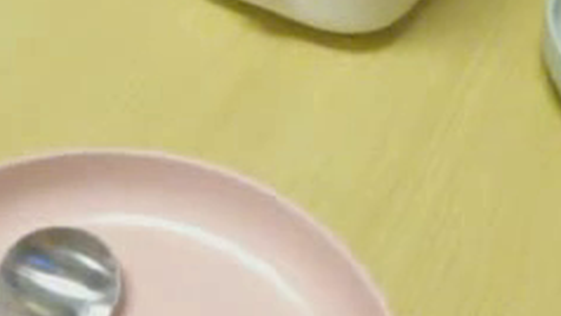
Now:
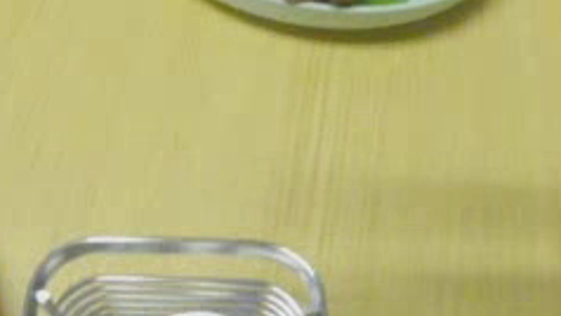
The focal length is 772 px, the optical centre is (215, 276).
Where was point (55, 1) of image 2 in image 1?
[470, 118]
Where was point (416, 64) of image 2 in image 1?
out of view
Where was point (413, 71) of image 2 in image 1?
out of view
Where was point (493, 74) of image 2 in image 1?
out of view
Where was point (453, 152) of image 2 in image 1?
out of view
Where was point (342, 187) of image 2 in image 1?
out of view
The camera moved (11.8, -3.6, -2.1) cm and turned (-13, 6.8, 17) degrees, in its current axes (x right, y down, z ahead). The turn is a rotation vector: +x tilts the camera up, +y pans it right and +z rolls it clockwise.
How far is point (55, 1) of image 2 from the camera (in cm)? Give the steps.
Same point in image 1: (470, 118)
Lens distortion: too large to triangulate
Depth ≈ 34.8 cm
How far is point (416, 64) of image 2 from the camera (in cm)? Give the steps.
Same point in image 1: out of view, so can't triangulate
Depth ≈ 33.9 cm
